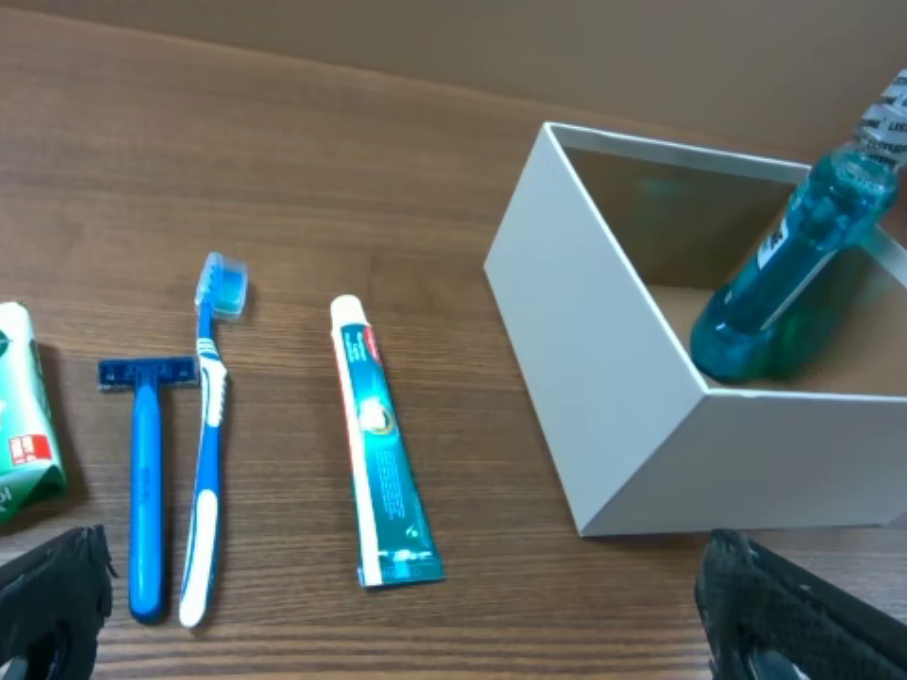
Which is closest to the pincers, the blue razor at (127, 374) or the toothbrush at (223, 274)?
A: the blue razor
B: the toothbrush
A
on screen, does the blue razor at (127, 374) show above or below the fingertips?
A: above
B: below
A
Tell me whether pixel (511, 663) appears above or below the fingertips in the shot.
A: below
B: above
A
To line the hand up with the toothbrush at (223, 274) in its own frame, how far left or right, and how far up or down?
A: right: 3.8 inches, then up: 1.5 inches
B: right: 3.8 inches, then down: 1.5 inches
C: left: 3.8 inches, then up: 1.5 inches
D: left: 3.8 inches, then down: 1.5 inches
D
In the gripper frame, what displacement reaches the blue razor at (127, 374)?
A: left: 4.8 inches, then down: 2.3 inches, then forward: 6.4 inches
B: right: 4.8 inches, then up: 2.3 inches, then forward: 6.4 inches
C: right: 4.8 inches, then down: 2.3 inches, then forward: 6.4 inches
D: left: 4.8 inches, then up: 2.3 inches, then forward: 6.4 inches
A
